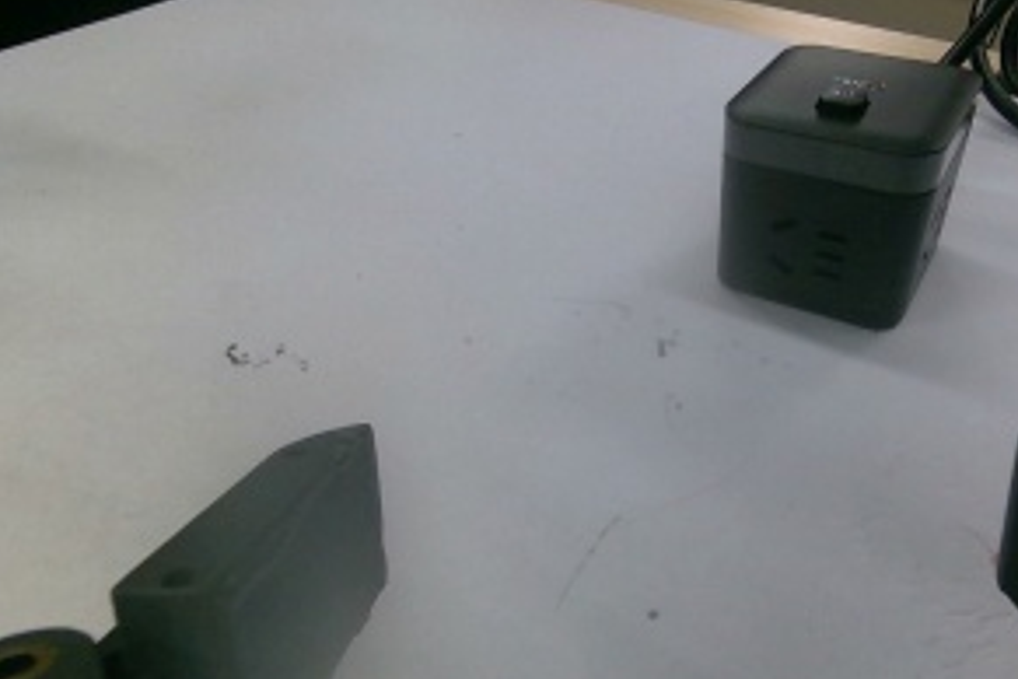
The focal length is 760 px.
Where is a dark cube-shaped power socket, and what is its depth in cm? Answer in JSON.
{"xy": [844, 183], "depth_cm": 19.8}
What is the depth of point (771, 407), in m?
0.204
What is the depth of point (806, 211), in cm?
20.9
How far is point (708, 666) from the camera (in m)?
0.154
